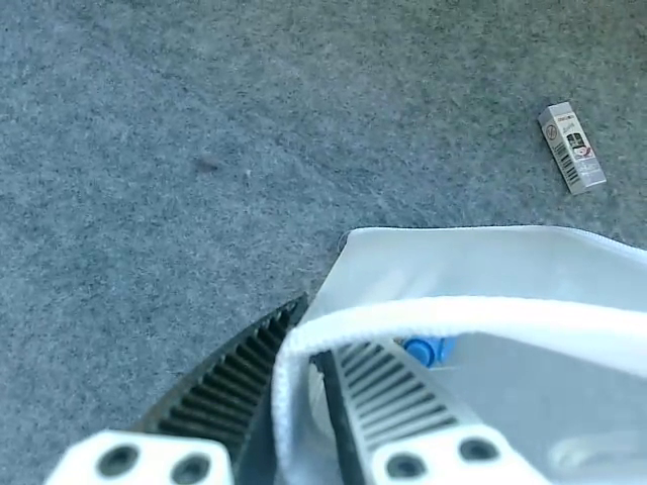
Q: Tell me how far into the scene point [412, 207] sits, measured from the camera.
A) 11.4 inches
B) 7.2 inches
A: A
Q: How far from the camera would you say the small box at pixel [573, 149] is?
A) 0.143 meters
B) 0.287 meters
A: B
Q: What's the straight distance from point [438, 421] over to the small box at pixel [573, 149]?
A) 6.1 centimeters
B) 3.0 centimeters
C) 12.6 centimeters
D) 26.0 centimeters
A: D
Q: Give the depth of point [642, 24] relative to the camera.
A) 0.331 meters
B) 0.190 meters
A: A
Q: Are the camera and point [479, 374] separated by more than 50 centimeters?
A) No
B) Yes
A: A
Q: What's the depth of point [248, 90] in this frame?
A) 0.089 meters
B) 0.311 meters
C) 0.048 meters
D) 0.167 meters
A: B
